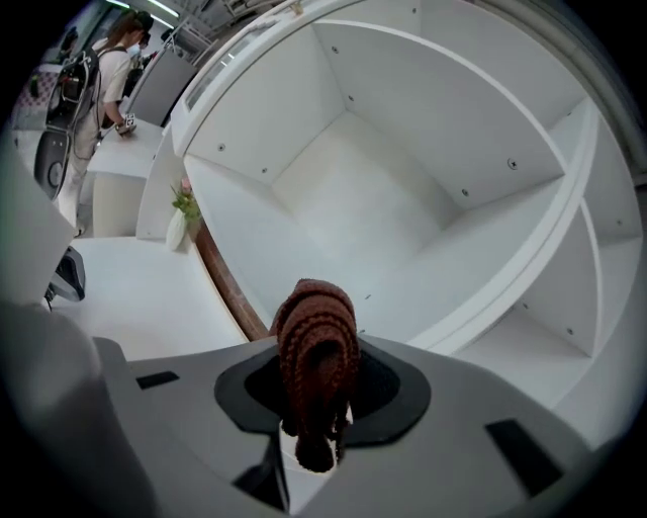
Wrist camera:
Work out how far the surface at (304, 214) is from the camera's viewpoint. (Unit: mm) Answer in a sentence.
Its depth is about 373 mm.
Are the camera and the surface at (393, 141) more than 510 mm apart? True or false?
false
How far off is the surface at (391, 243) from the surface at (210, 297)? (Unit: mm) Answer in a sentence.
They're about 679 mm apart.
Find the depth of the surface at (391, 243). (Unit: mm) Tell me briefly.
About 313 mm from the camera.
If I'm looking through this camera, how far away is the surface at (210, 297)? (Unit: mm) Tell me briefly.
Roughly 529 mm from the viewpoint.
Need depth of the surface at (413, 214) from the camera. (Unit: mm) Answer in a sentence.
It's about 291 mm away.
What's the z-distance of the surface at (340, 246) from the camera? (Unit: mm) Tell me briefly.
Roughly 350 mm from the viewpoint.
Distance of the surface at (433, 162) from the lens? (Unit: mm) Tell me briefly.
231 mm, roughly.
